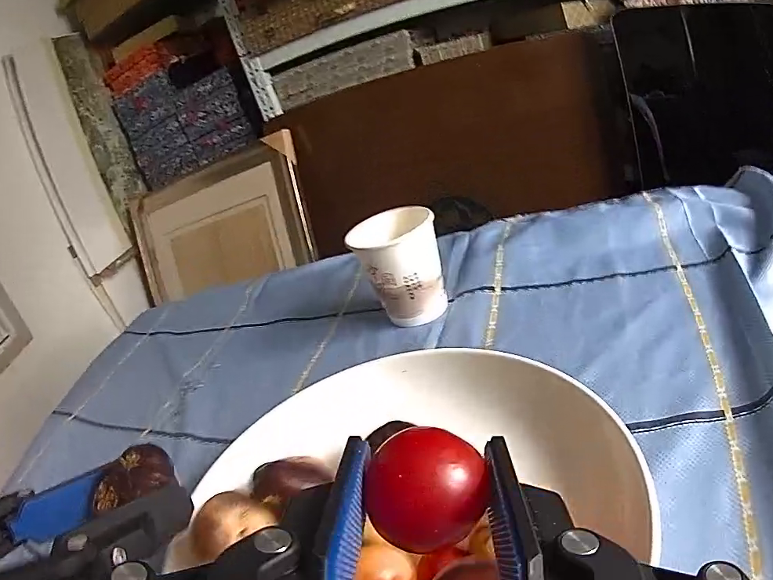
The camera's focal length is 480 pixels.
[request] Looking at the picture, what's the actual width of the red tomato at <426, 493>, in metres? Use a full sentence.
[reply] The real-world width of the red tomato at <426, 493> is close to 0.028 metres.
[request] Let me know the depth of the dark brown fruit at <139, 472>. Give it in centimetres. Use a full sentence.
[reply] From where the picture was taken, the dark brown fruit at <139, 472> is about 14.4 centimetres away.
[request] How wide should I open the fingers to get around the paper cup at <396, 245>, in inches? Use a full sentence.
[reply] Width-wise, the paper cup at <396, 245> comes in at 2.4 inches.
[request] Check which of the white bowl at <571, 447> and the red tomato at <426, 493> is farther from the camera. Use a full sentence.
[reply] Between the red tomato at <426, 493> and the white bowl at <571, 447>, the one that lies farther from the camera is the white bowl.
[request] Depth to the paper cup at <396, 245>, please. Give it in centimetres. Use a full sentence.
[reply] The camera sees the paper cup at <396, 245> at a depth of 36.0 centimetres.
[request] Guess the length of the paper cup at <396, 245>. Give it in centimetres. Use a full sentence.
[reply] The physical length of the paper cup at <396, 245> comes to roughly 10.3 centimetres.
